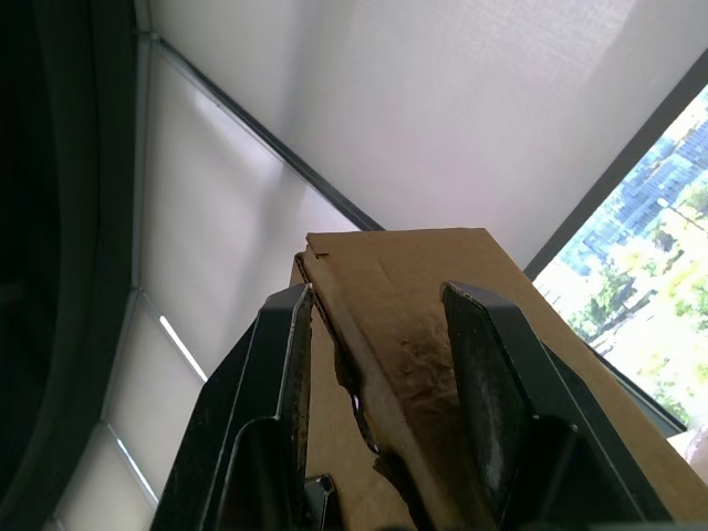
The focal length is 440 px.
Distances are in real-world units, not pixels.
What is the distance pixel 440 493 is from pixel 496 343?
1.13 inches

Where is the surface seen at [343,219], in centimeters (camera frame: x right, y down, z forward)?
(-3.0, -11.9, 111.4)

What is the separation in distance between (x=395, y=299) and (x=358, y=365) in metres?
0.020

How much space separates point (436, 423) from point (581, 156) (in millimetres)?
779

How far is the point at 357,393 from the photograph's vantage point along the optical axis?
99 millimetres

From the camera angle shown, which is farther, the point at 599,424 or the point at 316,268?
the point at 316,268

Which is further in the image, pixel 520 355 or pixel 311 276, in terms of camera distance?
pixel 311 276

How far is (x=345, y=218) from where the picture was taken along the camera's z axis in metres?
1.110

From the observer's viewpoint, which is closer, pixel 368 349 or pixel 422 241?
pixel 368 349

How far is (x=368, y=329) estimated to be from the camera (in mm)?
100

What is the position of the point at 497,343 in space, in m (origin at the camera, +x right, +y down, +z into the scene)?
(0.023, 0.013, 0.071)

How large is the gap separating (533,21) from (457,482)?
2.718 feet

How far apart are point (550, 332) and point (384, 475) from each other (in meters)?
0.060

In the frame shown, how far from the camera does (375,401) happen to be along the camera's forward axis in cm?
9.4

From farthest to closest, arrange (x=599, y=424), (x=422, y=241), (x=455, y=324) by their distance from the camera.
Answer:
(x=422, y=241) > (x=455, y=324) > (x=599, y=424)

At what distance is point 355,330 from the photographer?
3.95 inches

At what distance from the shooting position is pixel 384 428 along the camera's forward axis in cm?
9.1

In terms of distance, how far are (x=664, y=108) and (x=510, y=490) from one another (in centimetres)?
78.2

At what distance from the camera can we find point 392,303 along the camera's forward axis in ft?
0.351

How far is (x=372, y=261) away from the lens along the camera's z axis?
118mm

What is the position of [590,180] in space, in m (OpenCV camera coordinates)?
(0.404, -0.147, 0.736)

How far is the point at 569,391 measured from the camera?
2.49 inches

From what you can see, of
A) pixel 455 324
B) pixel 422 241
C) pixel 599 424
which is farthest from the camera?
pixel 422 241
